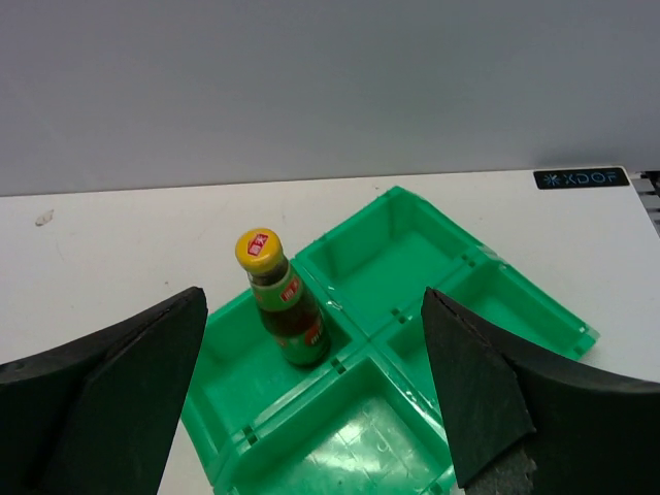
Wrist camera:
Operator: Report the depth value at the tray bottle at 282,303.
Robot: around 32.1 centimetres
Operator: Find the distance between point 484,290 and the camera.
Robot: around 43.9 centimetres
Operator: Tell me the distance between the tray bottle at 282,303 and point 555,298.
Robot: around 30.6 centimetres
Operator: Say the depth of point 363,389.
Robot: around 38.7 centimetres
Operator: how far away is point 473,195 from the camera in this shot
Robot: around 53.1 centimetres
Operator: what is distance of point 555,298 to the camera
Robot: around 43.6 centimetres
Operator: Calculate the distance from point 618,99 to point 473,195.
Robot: around 18.7 centimetres
